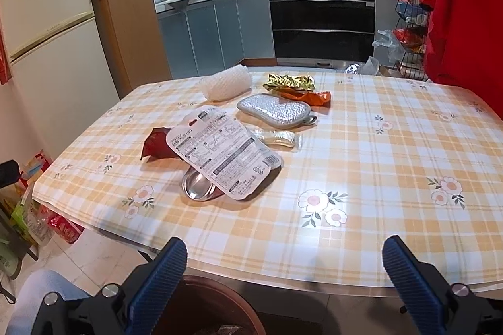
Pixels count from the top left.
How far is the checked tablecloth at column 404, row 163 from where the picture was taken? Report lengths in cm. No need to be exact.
about 35 centimetres
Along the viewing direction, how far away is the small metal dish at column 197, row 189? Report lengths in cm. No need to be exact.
about 32 centimetres
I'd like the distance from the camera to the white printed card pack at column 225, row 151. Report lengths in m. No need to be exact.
about 0.35 metres
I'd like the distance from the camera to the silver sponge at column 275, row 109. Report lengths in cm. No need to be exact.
about 47 centimetres
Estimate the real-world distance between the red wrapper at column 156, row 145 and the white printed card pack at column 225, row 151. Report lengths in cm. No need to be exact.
about 15 centimetres
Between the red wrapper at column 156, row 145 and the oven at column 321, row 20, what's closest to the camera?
the red wrapper
